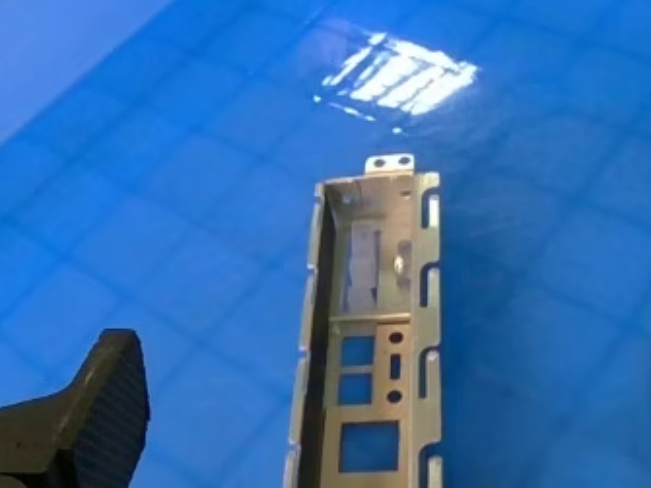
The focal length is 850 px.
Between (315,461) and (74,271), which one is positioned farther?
(74,271)

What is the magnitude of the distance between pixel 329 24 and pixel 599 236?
14.4cm

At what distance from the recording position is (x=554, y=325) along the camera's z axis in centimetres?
22.3

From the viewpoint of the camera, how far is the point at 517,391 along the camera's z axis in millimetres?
213

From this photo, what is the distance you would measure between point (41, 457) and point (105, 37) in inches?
10.40

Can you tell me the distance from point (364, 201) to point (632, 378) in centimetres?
8.9

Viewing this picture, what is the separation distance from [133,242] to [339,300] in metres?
0.08

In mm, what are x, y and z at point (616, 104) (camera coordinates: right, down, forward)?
(93, -44, 269)

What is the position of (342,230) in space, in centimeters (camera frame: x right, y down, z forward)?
(0.5, -0.4, 25.0)

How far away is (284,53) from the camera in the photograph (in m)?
0.33

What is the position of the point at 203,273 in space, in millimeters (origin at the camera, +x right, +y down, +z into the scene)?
(-38, 9, 264)

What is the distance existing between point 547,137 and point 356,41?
8.8 cm

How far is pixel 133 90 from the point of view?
33.2 cm

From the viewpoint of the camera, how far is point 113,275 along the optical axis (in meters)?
0.27

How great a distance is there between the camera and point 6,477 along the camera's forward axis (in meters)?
0.11

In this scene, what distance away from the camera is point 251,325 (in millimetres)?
247

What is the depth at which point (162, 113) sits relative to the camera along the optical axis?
12.54 inches

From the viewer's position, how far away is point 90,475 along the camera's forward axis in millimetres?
124

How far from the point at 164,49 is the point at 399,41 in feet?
0.32

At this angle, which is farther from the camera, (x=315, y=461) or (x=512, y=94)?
(x=512, y=94)
